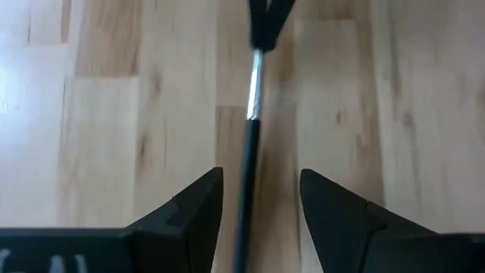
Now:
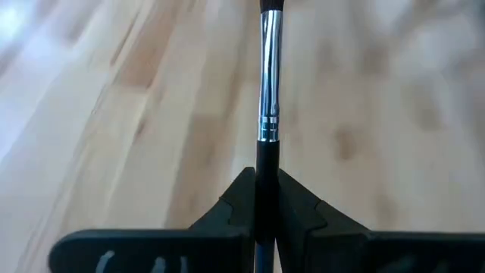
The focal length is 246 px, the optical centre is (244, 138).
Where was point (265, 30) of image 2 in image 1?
moved
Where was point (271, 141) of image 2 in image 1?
moved
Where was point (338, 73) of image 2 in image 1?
out of view
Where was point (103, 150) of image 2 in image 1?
[95, 198]
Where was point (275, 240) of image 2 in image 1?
on the gripper
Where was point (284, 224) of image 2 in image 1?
on the gripper
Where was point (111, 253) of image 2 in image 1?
on the gripper
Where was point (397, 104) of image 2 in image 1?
out of view
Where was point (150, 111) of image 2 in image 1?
[147, 115]
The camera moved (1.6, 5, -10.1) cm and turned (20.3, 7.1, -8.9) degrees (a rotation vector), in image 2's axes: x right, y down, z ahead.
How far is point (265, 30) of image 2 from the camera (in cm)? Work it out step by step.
Match in image 1: it moved, so can't triangulate
Estimated depth ≈ 8.1 cm
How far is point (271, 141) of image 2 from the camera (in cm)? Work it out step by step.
Match in image 1: it moved, so can't triangulate
Estimated depth ≈ 8.4 cm
